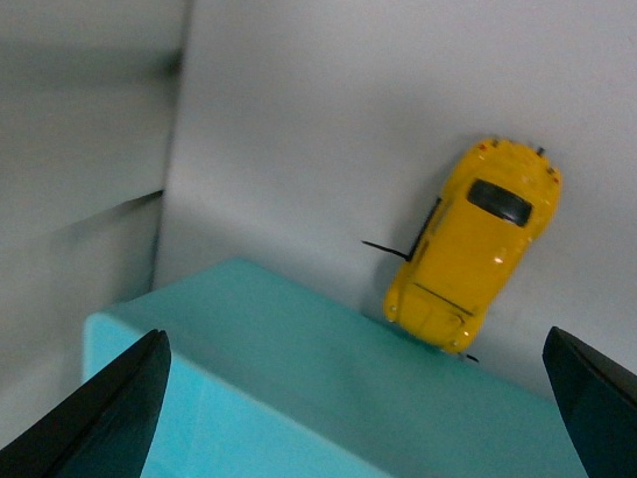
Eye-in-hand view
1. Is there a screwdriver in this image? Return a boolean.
false
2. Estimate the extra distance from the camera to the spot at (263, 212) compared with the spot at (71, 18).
roughly 103 millimeters
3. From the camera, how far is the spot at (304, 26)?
roughly 234 millimeters
